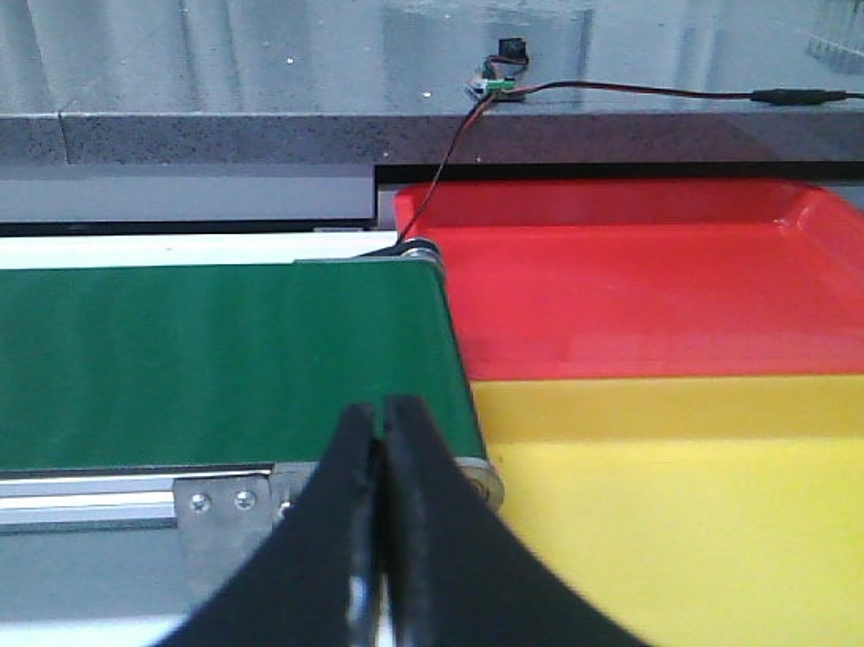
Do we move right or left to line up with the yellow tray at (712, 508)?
right

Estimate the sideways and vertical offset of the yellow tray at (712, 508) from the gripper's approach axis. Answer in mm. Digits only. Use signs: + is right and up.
[143, -156]

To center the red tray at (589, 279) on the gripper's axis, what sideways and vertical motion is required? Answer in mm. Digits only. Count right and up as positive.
[141, -136]

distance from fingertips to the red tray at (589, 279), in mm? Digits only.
442

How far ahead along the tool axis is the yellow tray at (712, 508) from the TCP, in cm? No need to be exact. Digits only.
19

